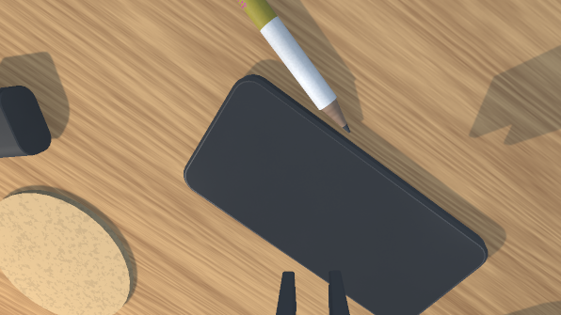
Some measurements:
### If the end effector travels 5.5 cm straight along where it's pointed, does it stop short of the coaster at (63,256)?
Yes.

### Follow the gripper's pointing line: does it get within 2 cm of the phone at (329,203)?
Yes.

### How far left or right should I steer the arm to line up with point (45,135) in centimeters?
Just about 13.7 cm left.

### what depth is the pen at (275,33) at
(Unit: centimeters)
15.2 cm from the camera.

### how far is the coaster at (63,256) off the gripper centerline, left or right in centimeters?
Best guess: 14.9 cm left.

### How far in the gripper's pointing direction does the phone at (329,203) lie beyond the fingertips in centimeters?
Roughly 4.9 cm ahead of the tips.

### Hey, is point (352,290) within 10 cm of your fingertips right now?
Yes.

